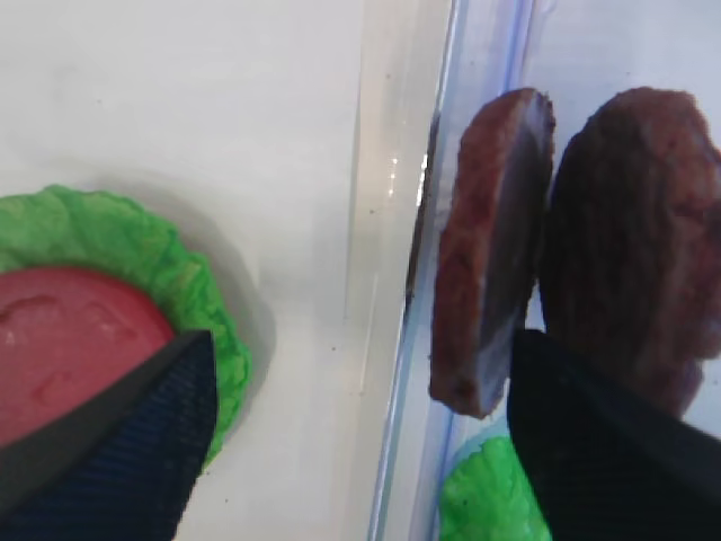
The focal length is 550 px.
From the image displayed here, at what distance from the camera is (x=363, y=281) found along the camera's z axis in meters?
0.211

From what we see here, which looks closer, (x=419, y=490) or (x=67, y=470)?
(x=67, y=470)

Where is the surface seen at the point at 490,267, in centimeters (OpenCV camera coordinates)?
(2.9, 0.3, 12.5)

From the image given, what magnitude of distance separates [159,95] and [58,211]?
0.173 feet

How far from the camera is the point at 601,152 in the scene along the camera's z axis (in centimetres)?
15.5

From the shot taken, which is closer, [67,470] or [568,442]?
[67,470]

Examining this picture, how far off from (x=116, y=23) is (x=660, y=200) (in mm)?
180

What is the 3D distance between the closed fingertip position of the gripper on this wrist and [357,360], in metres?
0.097

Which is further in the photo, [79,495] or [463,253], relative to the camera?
[463,253]

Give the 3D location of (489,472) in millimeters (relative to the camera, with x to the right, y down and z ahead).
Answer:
(48, 84, 211)

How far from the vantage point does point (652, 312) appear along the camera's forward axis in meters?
0.120

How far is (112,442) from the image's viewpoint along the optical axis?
0.247 ft

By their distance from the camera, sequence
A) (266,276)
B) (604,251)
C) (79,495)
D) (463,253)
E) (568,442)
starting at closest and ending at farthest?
1. (79,495)
2. (568,442)
3. (463,253)
4. (604,251)
5. (266,276)

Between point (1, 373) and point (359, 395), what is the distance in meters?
0.126

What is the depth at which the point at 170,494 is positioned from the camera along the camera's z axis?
0.320 ft

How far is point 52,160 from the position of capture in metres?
0.202

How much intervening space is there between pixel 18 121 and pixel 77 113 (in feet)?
0.071

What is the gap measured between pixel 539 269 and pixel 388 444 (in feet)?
0.309

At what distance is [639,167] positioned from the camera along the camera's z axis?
0.131 m

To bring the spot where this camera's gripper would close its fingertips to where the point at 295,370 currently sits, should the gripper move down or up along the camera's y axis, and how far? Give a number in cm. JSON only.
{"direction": "down", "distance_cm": 2.1}

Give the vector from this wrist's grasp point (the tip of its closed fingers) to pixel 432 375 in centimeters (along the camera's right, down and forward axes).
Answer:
(1.8, 0.6, 1.5)

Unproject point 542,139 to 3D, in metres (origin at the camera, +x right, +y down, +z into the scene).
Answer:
(0.052, -0.033, 0.160)

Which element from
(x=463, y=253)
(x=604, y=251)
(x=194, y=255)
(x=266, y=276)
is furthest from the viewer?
(x=266, y=276)

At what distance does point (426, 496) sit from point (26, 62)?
0.225m

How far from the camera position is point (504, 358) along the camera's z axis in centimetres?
16.0

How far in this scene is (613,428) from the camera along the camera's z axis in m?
0.079

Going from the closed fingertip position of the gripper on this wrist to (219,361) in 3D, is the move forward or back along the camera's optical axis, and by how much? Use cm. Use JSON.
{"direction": "forward", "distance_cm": 7.1}
